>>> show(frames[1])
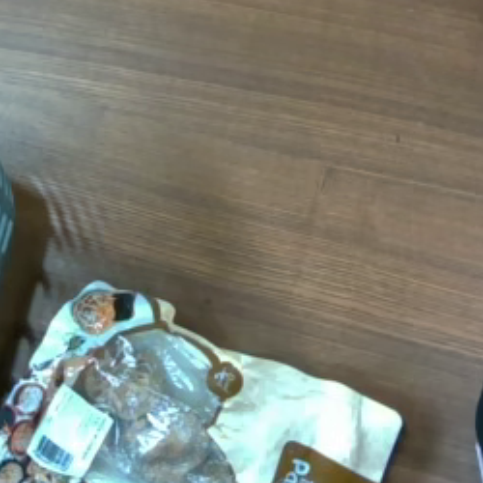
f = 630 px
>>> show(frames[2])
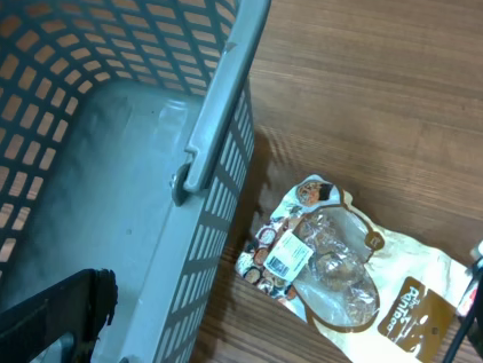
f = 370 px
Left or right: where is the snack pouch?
right
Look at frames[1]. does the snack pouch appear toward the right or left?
left
